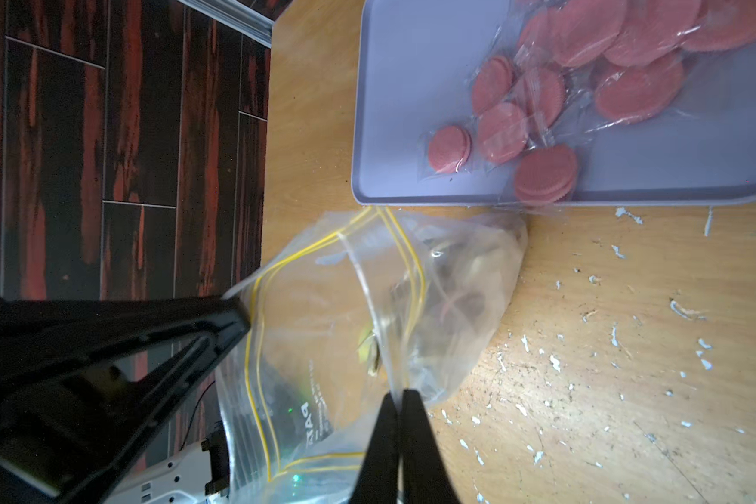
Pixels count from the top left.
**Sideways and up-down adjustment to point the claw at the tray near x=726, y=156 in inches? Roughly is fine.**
7 inches to the right and 2 inches up

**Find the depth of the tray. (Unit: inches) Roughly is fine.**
Around 6 inches

